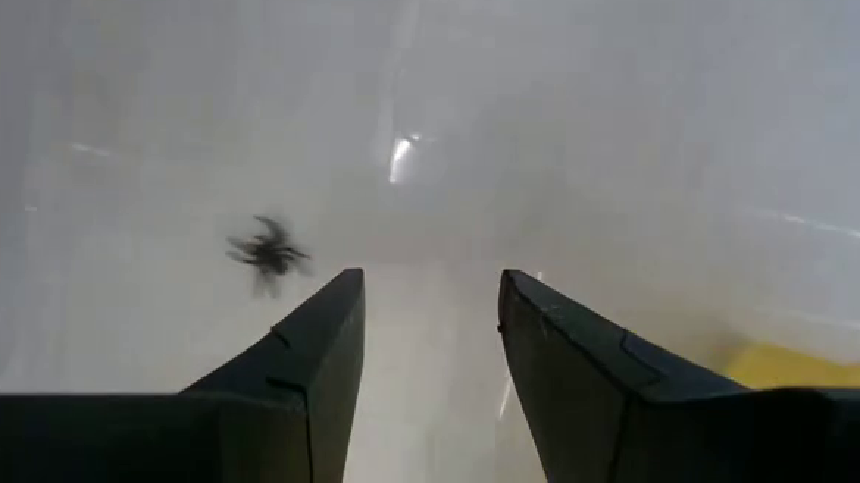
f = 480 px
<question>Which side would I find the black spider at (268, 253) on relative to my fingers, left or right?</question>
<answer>left</answer>
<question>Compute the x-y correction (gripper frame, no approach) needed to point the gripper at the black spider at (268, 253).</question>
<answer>left: 6 cm; down: 3 cm</answer>
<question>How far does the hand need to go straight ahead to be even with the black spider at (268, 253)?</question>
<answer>9 cm</answer>
